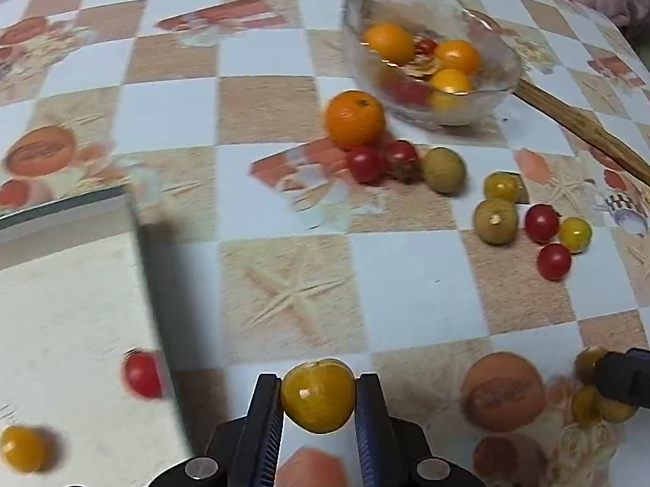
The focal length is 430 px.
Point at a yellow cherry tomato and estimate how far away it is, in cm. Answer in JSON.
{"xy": [318, 397], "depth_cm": 10.6}
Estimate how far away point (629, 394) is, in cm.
13.2
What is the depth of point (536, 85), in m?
0.317
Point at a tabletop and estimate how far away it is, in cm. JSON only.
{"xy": [286, 190], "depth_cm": 22.8}
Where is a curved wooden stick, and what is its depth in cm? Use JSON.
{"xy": [627, 164], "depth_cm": 28.4}
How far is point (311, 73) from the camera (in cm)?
27.3
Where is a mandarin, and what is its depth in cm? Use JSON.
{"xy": [354, 119], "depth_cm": 22.4}
